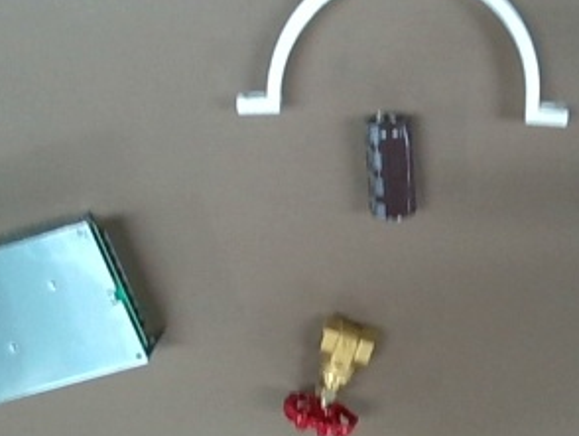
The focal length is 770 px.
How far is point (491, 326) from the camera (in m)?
0.526
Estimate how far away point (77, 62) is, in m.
0.461
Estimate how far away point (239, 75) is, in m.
0.468
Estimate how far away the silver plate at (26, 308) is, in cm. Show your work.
Real size ≈ 10.3 cm
Edges: (7, 237), (49, 389)
Size in the image = √((49 − 7)² + (389 − 237)²) = 158 px
Distance from the camera = focal length × real size / size in the image = 770 × 10.3 / 158 = 50.2 cm
